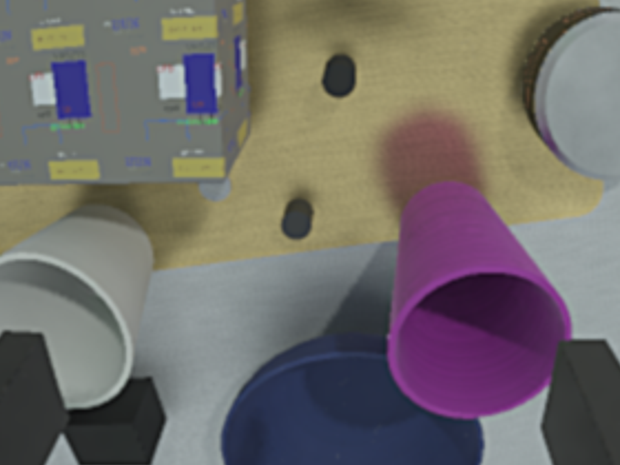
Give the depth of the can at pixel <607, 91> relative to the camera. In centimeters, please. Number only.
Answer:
27.6
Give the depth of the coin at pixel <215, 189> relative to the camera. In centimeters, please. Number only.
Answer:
34.7
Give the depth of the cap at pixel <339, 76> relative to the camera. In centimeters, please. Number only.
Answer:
29.0
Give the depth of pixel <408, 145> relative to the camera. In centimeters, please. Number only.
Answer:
33.2
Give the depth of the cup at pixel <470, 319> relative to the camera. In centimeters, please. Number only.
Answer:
31.4
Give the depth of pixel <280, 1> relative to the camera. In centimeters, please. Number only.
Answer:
30.4
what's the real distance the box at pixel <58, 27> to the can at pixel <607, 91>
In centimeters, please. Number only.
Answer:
24.5
